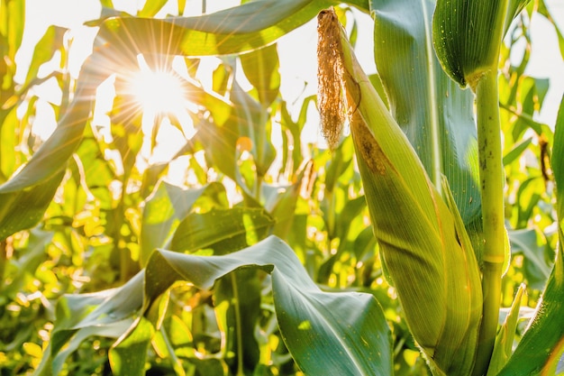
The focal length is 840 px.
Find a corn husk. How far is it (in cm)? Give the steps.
Location: (404, 212)
Edge pixels: (321, 14), (469, 371)
Size in the image = √((469 − 321)² + (371 − 14)²) = 386 px
Actual size ≈ 30.2 cm
Distance from the camera = focal length × actual size ÷ size in the image = 840 × 30.2 ÷ 386 = 65.7 cm
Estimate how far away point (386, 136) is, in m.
0.65
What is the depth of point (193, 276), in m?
0.75
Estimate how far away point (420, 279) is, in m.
0.66
